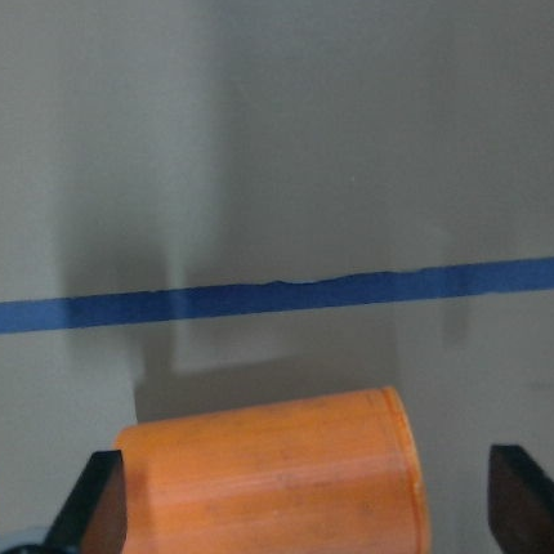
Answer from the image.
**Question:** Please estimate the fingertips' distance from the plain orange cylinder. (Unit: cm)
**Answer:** 0.6

